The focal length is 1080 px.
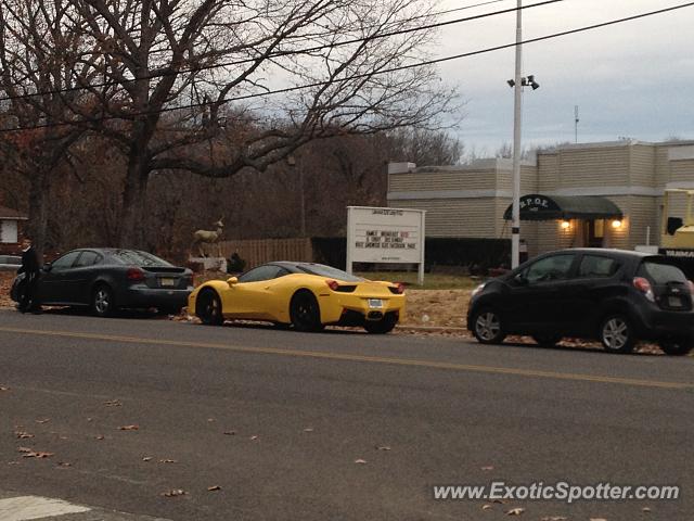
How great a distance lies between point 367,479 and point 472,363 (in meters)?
6.43

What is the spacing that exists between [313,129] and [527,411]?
991 inches

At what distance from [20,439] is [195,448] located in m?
1.67

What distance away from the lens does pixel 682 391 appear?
11148mm

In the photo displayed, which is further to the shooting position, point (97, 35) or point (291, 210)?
point (291, 210)

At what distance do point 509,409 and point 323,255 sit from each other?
38087 millimetres

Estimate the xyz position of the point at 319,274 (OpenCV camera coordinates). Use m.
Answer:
(-0.49, 0.24, 19.36)

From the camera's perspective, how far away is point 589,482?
284 inches

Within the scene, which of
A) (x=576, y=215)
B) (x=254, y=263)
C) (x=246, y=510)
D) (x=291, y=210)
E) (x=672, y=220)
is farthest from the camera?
(x=291, y=210)

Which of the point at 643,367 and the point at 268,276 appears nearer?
the point at 643,367

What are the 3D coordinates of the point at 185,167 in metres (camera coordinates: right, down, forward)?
(-5.37, -3.09, 36.16)

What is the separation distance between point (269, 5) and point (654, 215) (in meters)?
19.2

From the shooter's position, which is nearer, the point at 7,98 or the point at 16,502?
the point at 16,502

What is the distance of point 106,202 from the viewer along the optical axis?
61.6 meters

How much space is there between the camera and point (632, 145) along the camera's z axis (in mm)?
43000

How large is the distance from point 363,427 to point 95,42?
25893mm

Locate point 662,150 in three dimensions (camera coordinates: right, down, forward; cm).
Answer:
(1269, -443, 4369)

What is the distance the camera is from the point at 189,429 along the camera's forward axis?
9477mm

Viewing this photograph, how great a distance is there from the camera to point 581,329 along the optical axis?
1605 centimetres

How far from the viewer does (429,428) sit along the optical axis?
9258 millimetres

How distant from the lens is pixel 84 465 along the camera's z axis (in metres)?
8.21

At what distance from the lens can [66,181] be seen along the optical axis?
55.8m

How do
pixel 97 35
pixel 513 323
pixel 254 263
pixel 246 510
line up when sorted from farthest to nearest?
1. pixel 254 263
2. pixel 97 35
3. pixel 513 323
4. pixel 246 510
